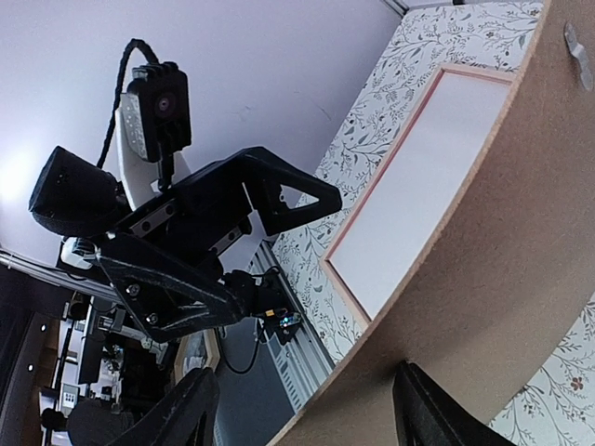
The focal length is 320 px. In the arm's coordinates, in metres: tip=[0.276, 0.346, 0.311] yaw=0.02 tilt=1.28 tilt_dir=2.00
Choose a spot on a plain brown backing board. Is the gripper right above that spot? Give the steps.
Plain brown backing board: pixel (500, 281)
Where the gripper would land: (535, 371)
Error right in the picture ≈ 0.056 m (measured parallel to the ground, though from here the point appears left of the landing spot)
Error up in the picture ≈ 0.023 m
Picture right, in the arm's axes = (cos(yaw), sin(yaw)) = (cos(0.02), sin(0.02)) = (1.000, 0.020)
Picture up, in the arm's axes = (-sin(yaw), cos(yaw)) = (-0.020, 1.000)
Move = error right × picture right + error up × picture up = 0.056 × (1.000, 0.020) + 0.023 × (-0.020, 1.000) = (0.056, 0.024) m
New position = tip + move = (0.276, 0.346) + (0.056, 0.024) = (0.332, 0.370) m
Distance to move = √(0.056² + 0.024²) = 0.061 m
Lined up (within 0.02 m)? 0.061 ≥ 0.02, so no
